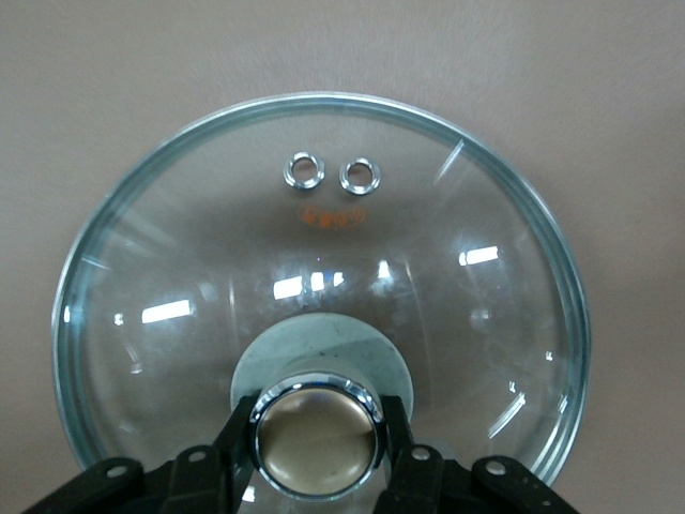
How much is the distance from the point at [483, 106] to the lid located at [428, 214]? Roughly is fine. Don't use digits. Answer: Five centimetres.
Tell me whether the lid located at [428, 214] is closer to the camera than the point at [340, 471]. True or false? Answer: False.
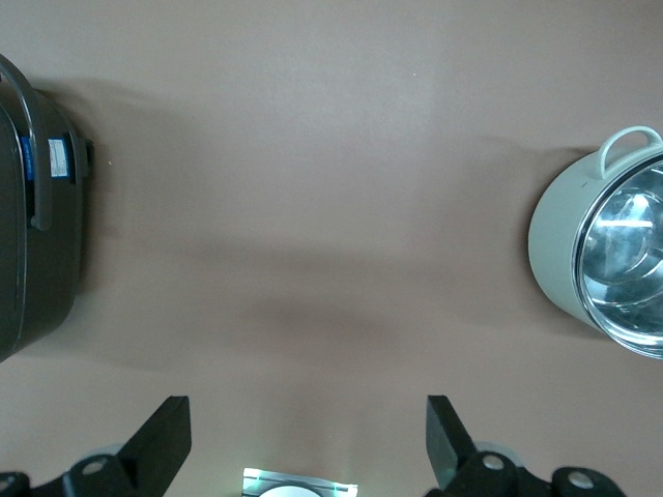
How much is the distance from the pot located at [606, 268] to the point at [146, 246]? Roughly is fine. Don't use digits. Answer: Sixty-six centimetres.
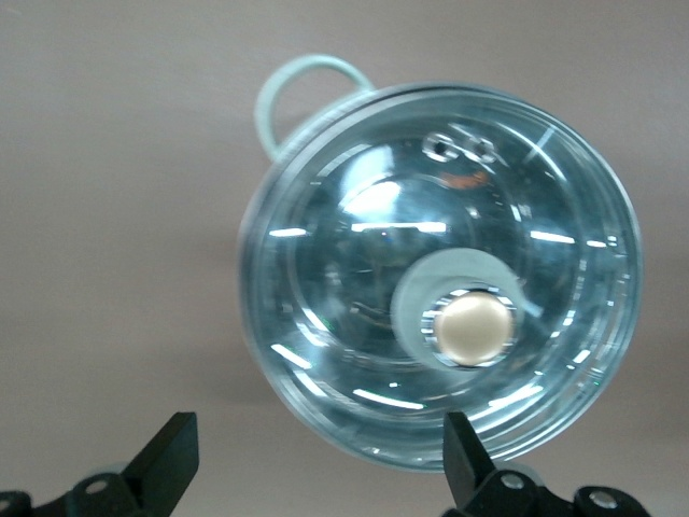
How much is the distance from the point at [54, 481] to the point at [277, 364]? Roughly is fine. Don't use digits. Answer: Thirty-three centimetres.
